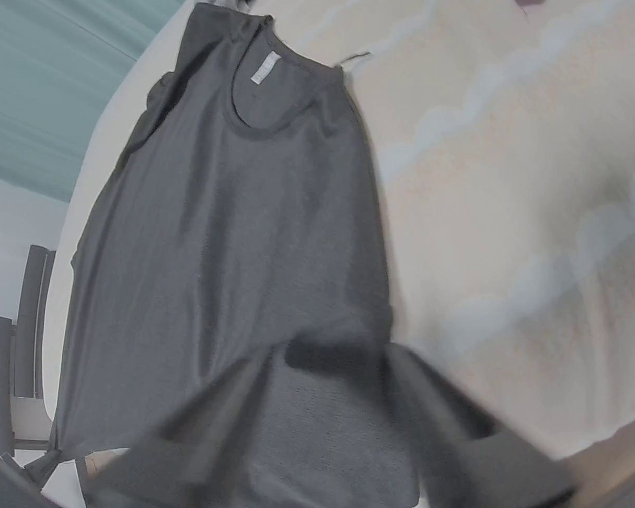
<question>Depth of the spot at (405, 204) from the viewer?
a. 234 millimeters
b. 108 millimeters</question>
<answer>b.</answer>
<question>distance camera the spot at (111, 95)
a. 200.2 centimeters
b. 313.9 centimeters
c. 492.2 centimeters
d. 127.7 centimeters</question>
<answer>d.</answer>
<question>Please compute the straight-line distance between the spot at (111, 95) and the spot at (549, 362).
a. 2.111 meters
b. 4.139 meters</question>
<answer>a.</answer>
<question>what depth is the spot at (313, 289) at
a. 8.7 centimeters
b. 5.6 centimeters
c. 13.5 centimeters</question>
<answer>c.</answer>
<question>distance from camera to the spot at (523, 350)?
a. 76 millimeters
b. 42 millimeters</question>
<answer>a.</answer>
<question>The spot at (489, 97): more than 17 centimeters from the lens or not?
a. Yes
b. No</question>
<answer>b.</answer>
